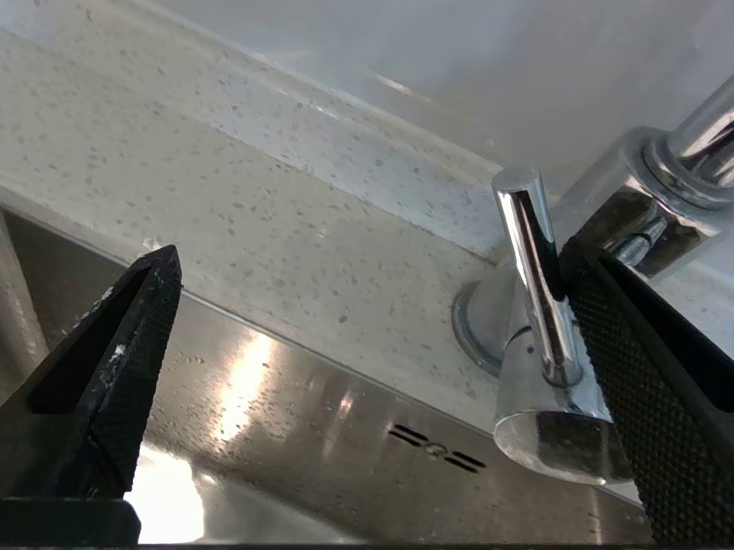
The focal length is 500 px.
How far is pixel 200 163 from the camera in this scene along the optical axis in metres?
0.230

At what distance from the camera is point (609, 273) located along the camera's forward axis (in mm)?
105

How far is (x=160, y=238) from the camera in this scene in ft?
0.668

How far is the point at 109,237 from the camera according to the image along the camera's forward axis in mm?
195

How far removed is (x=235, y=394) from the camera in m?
0.256

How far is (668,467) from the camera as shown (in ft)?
0.266

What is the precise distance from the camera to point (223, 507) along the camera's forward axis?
35.2 centimetres

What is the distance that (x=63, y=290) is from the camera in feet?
0.722

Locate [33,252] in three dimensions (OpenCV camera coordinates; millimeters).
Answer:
(-143, -10, 202)

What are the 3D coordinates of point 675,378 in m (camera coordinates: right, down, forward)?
(0.049, 0.016, 0.082)

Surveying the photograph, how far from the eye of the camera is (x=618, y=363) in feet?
0.318

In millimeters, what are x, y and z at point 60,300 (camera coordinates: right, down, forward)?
(-148, 12, 228)
